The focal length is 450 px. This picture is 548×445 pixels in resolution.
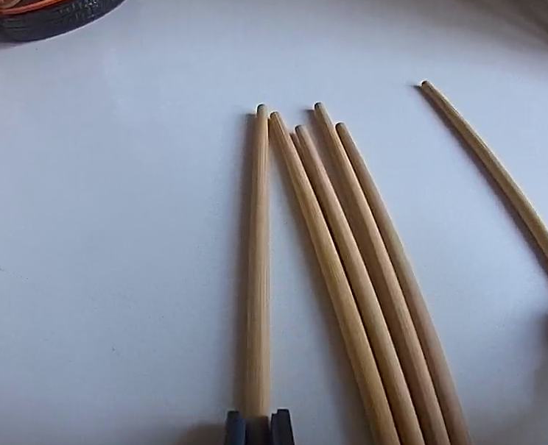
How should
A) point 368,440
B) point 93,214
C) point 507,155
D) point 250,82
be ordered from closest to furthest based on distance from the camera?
point 368,440 → point 93,214 → point 507,155 → point 250,82

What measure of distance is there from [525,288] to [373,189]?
69 millimetres

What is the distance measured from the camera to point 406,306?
0.14 metres

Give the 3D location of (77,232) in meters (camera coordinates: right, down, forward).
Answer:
(-0.074, 0.001, 0.159)

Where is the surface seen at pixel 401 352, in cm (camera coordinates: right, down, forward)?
(4.0, 3.9, 13.1)

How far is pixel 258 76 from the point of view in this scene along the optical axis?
212 mm

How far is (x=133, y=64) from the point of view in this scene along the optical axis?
22.1 cm

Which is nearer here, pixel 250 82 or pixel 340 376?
pixel 340 376

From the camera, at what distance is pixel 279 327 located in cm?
13.9

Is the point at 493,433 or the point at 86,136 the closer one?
the point at 493,433

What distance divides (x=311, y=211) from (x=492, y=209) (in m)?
0.08

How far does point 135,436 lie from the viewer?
0.12 meters

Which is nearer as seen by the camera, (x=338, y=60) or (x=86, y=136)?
(x=86, y=136)

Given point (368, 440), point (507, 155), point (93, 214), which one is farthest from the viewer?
point (507, 155)

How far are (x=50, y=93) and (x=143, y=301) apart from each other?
139 millimetres

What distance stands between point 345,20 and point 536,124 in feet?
0.40

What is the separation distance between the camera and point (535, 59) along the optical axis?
244 mm

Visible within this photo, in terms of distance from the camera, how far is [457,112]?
199mm

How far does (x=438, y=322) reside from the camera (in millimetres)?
141

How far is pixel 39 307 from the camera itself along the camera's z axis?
0.14 meters

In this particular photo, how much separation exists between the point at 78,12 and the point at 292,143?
172 mm

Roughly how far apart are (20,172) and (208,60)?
4.19 inches

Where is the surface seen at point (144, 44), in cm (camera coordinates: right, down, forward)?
(-7.0, -10.2, 23.2)
